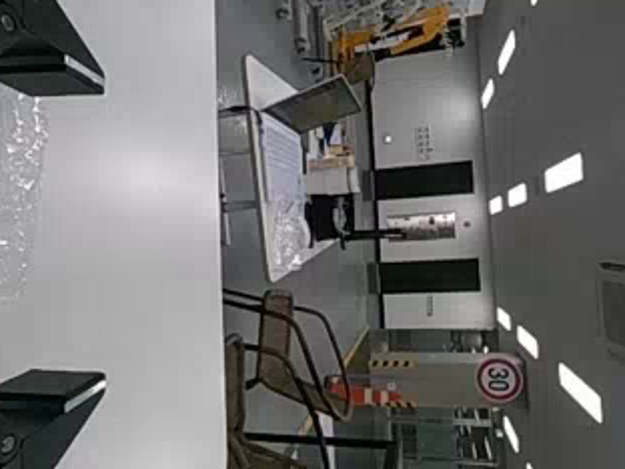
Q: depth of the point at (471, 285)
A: 954.2 cm
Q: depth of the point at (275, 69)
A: 373.5 cm
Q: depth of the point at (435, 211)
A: 960.2 cm
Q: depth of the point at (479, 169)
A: 935.8 cm
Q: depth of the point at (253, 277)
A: 297.7 cm
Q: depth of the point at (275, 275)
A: 117.9 cm
